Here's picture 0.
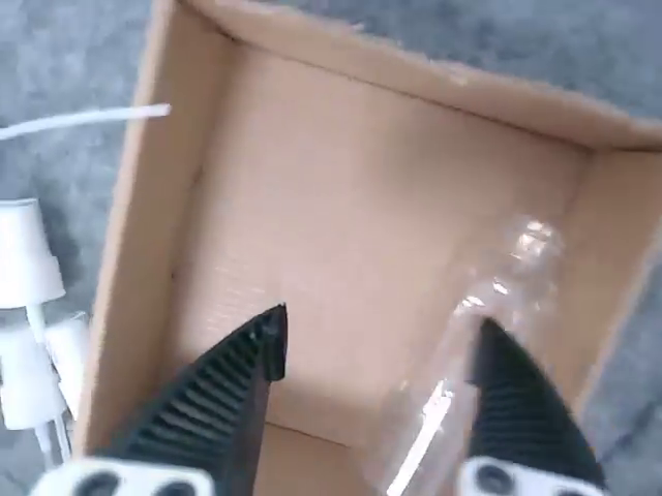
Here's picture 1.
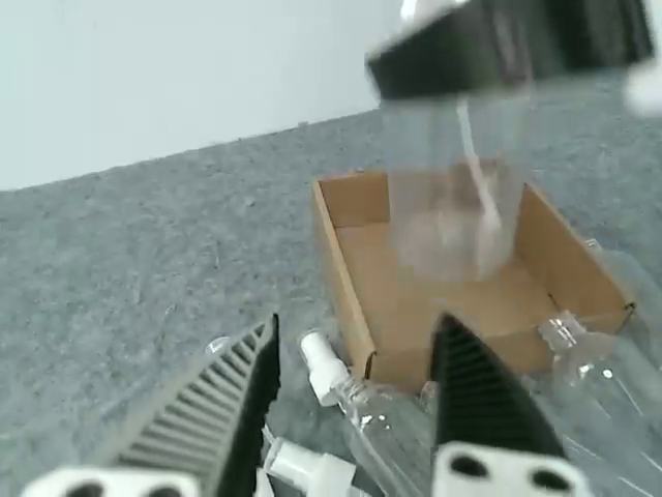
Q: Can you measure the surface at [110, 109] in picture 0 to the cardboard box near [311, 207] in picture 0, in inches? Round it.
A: 4 inches
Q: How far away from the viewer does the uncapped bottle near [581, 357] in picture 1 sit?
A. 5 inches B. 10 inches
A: B.
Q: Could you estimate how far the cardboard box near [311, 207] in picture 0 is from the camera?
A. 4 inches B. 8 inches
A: B.
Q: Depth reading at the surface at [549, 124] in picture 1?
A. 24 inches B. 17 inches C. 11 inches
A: B.
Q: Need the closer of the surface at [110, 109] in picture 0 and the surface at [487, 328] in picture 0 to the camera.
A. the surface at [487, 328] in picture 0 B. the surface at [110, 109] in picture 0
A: A.
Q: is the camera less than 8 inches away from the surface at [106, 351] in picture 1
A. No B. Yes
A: A.
